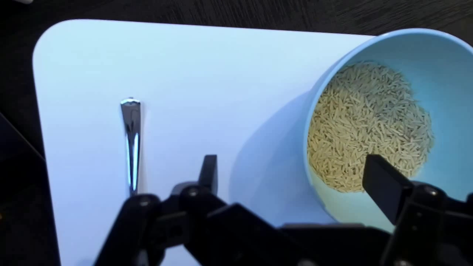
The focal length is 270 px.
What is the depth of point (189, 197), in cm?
11.1
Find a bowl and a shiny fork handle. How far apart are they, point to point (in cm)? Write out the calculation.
Bowl: pixel (424, 53), depth ~ 21.6 cm
Shiny fork handle: pixel (130, 104), depth ~ 23.0 cm
Offset across the image ~ 24.2 cm
Depth offset = 23.0 - 21.6 = 1.4 cm
Straight-line distance = sqrt(offset across the image**2 + depth offset**2) = sqrt(24.2**2 + 1.4**2) = 24.2 cm
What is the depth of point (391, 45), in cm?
21.4
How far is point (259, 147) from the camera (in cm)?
25.8
